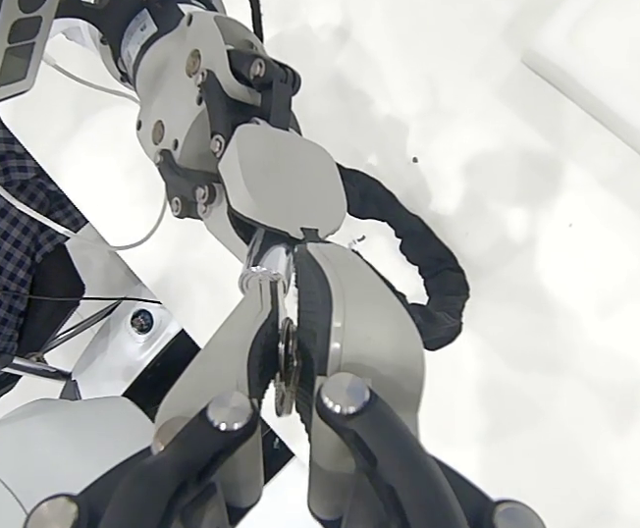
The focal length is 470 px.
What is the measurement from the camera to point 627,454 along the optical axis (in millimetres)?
383

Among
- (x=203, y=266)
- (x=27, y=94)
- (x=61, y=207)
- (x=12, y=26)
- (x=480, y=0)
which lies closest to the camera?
(x=12, y=26)

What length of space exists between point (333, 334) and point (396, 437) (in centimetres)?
2.7

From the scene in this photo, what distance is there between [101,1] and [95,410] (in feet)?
1.335

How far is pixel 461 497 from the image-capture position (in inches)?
2.97

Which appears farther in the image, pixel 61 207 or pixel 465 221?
pixel 61 207

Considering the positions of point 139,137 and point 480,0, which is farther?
point 480,0

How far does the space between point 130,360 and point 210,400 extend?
2.799ft

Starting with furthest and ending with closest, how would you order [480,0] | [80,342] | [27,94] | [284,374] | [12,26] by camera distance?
[80,342], [27,94], [480,0], [12,26], [284,374]

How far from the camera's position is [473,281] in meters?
0.410

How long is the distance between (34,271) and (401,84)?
674mm

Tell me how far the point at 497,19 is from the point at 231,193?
31.8 cm

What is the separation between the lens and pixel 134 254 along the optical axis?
1.728 ft

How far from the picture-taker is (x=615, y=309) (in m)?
0.376

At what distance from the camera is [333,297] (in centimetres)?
10.3

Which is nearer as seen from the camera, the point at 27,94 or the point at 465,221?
the point at 465,221

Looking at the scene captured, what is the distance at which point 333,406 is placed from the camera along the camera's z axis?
0.081 metres

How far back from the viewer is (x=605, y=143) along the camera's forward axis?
365 millimetres

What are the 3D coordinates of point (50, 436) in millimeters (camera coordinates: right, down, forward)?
(-252, 160, 415)

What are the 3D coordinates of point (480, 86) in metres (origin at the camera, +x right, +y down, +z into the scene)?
(0.130, -0.145, 0.390)

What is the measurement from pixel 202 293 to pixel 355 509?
1.466ft

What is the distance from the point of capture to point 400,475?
69 millimetres

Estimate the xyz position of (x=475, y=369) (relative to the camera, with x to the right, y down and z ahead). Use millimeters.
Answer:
(137, 95, 418)
